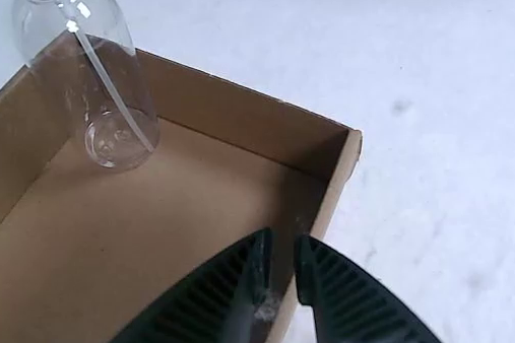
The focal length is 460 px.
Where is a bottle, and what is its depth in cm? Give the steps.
Location: (72, 35)
Edges: (25, 62), (125, 25)
Size in pixels = sqrt((125 - 25)**2 + (62 - 25)**2) = 107 px
Actual size ~ 4.4 cm
Depth = focal length * actual size / size in pixels = 460 * 4.4 / 107 = 18.9 cm
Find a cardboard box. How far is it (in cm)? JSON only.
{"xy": [78, 243], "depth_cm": 24.3}
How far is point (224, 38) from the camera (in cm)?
33.6
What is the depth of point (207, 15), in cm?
34.7
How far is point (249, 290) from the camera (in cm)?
11.6
